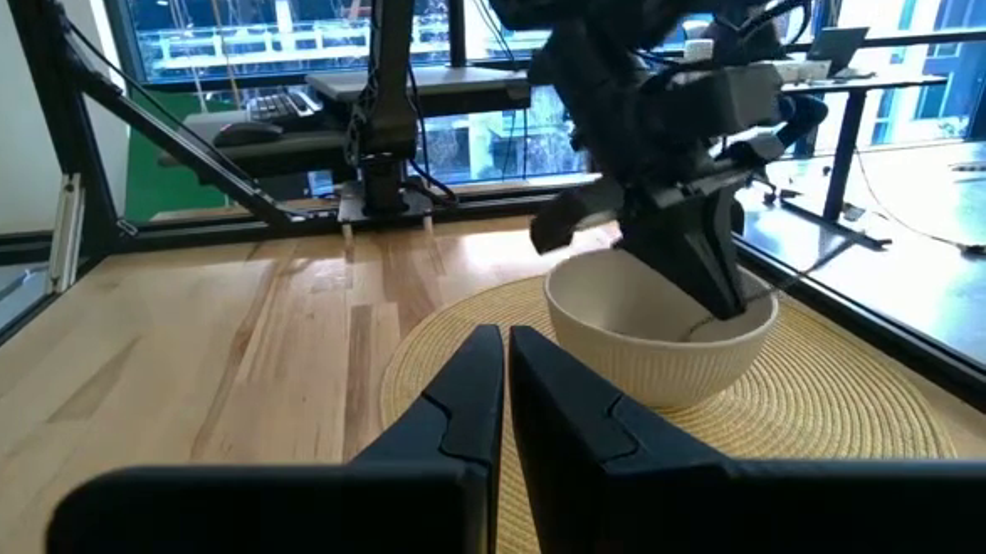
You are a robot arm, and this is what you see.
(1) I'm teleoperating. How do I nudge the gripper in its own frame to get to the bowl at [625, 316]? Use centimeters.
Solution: 11.8 cm right / 13.7 cm down / 28.0 cm forward.
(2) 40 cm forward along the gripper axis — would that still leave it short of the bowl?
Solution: No
